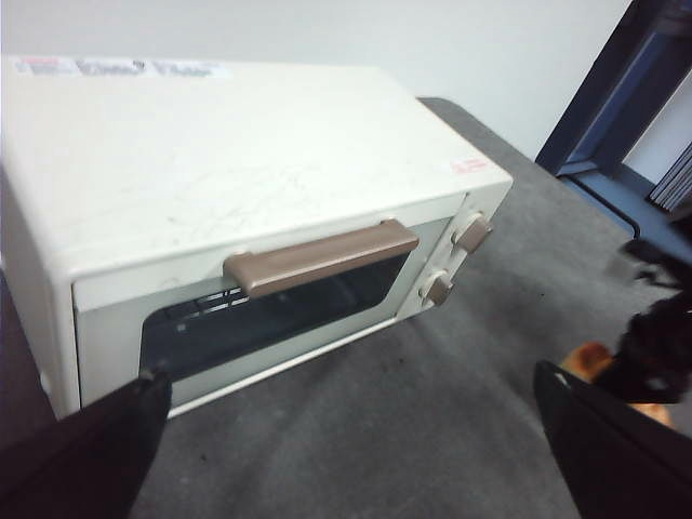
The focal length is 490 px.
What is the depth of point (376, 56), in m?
0.919
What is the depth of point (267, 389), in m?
0.438
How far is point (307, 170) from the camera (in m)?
0.335
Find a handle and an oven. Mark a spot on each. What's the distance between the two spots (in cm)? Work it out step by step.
Handle: pixel (320, 258), depth ≈ 29.1 cm
Oven: pixel (238, 196), depth ≈ 29.0 cm
Offset in the image plane ≈ 6.1 cm
Depth offset = 29.1 − 29.0 = 0.1 cm
Distance = √(offset in the image plane² + depth offset²) = √(6.1² + 0.1²) = 6.1 cm
